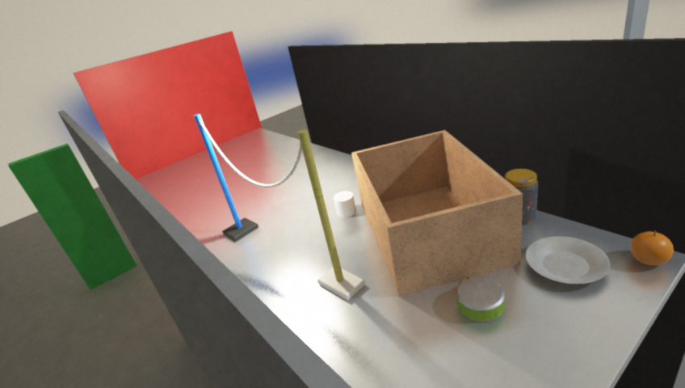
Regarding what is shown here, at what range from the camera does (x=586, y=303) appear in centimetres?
69.8

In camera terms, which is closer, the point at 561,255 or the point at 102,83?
the point at 561,255

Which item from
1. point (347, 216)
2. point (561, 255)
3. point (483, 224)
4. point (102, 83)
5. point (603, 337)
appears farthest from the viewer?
point (102, 83)

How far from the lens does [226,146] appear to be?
1836 millimetres

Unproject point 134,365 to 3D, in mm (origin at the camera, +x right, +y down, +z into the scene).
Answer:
(-1051, 867, 1992)

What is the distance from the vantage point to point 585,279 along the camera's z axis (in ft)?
2.394

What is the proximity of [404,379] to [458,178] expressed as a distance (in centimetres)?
54.9

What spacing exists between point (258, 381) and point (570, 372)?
46.6 cm

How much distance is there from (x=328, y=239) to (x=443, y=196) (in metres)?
0.437

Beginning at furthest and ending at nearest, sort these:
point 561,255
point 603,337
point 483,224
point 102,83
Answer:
point 102,83
point 561,255
point 483,224
point 603,337

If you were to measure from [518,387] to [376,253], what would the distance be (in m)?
0.416

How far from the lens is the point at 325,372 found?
0.273 meters

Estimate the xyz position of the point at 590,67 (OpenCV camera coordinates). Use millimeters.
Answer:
(623, -318, 993)

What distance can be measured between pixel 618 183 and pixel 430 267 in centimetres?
66.3

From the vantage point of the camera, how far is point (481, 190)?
2.929 ft

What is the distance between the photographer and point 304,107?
2136 mm

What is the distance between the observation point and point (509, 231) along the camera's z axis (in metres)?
0.766

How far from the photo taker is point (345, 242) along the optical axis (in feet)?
3.275

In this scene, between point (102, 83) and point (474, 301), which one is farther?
point (102, 83)

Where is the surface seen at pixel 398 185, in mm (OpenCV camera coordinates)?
(158, -24, 1108)

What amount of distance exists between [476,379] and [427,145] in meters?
0.617

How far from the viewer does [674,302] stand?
3.579 ft
